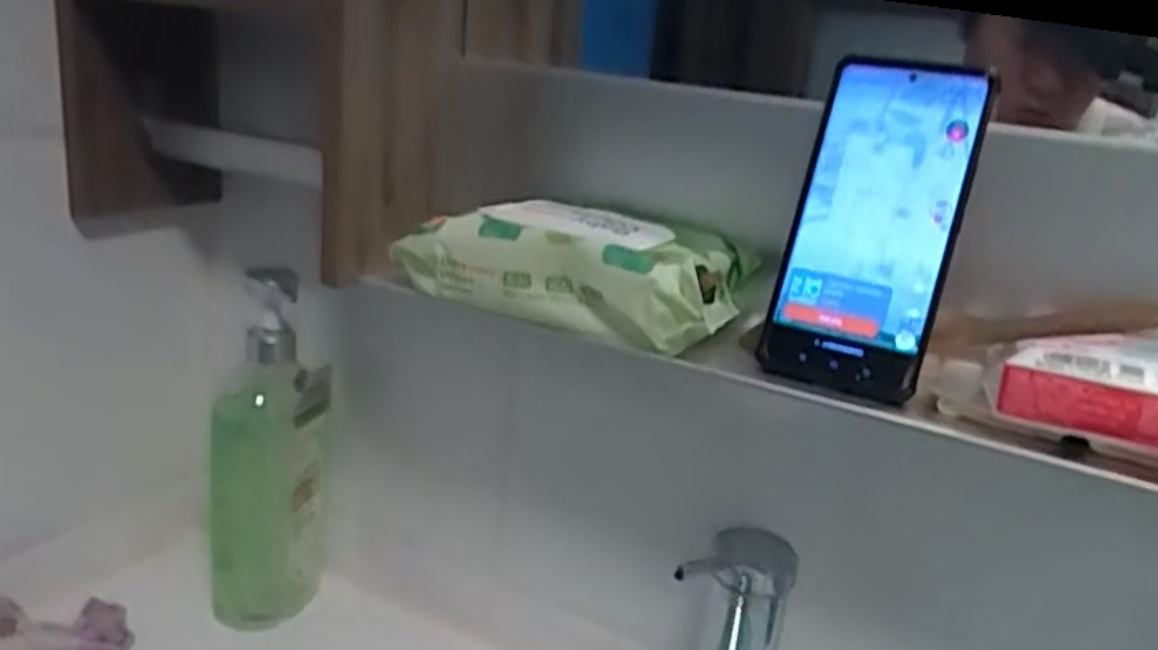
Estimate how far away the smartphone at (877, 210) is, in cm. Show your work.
Edge pixels: (919, 60), (828, 389)
Real size parallel to the image plane: about 17.1 cm
Apparent size = sqrt((919 - 828)^2 + (389 - 60)^2) = 341 px
Focal length: about 940 px
Depth = focal length * real size / apparent size = 940 * 17.1 / 341 = 47.1 cm
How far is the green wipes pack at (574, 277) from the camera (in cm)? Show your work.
Edge pixels: (395, 241), (738, 312)
Real size parallel to the image plane: about 20.0 cm
Apparent size = sqrt((738 - 395)^2 + (312 - 241)^2) = 350 px
Depth = focal length * real size / apparent size = 940 * 20.0 / 350 = 53.7 cm
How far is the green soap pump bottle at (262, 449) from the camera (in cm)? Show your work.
Edge pixels: (273, 267), (259, 629)
Real size parallel to the image plane: about 28.2 cm
Apparent size = sqrt((273 - 259)^2 + (629 - 267)^2) = 362 px
Depth = focal length * real size / apparent size = 940 * 28.2 / 362 = 73.2 cm
